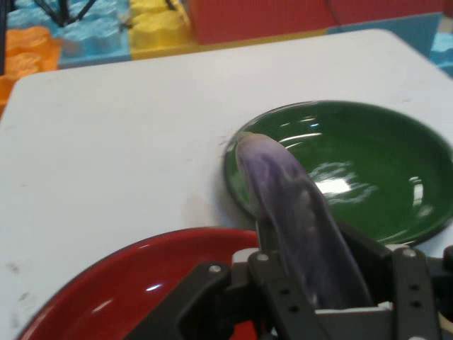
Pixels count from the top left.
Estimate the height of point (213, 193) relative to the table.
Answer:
about 0.0 cm
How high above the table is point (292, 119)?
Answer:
about 2.3 cm
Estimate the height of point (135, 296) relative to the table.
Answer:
about 2.0 cm
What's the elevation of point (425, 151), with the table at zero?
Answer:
about 2.1 cm
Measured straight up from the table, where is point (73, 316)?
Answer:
about 3.0 cm
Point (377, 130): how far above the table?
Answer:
about 1.7 cm
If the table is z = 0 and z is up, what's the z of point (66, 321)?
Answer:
about 3.1 cm
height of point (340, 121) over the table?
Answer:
about 1.8 cm
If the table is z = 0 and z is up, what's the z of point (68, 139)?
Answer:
about 0.0 cm
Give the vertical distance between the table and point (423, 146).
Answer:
about 2.3 cm
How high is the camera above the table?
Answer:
about 28.5 cm
